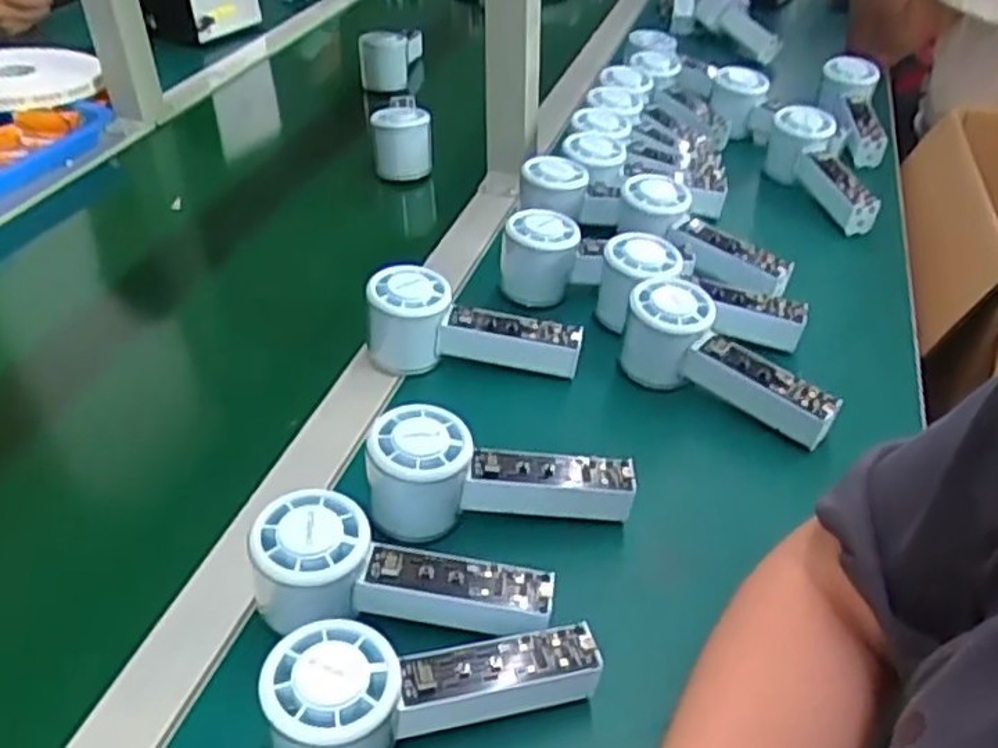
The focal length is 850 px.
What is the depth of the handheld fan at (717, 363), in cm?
58.7
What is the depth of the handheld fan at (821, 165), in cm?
81.0
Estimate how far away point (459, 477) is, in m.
0.47
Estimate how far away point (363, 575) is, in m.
0.41
